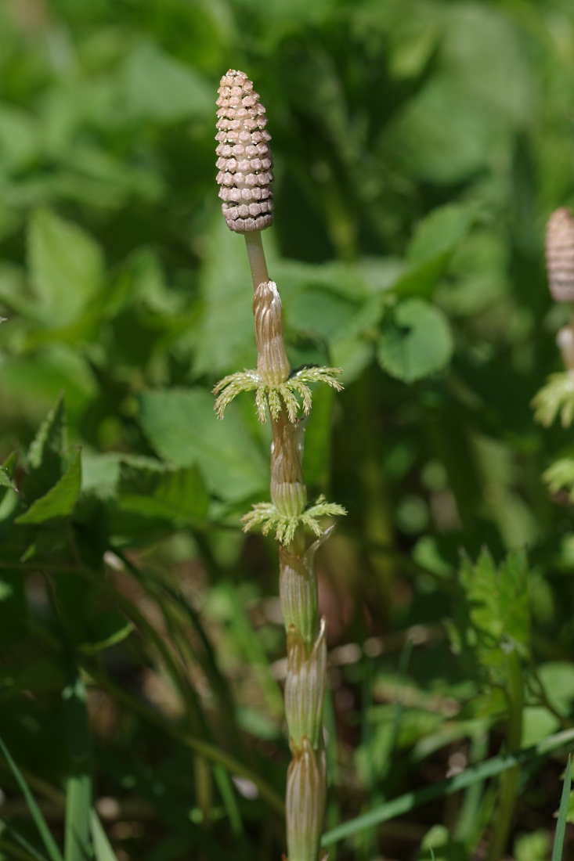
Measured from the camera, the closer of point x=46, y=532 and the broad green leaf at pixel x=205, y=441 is point x=46, y=532.
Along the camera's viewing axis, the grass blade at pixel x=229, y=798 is 234 mm out.
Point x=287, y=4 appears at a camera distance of 324 mm.
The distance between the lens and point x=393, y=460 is 351 mm.
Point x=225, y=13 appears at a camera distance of 334 mm.
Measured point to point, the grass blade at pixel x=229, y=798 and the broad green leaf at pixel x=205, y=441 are 68 mm apart.
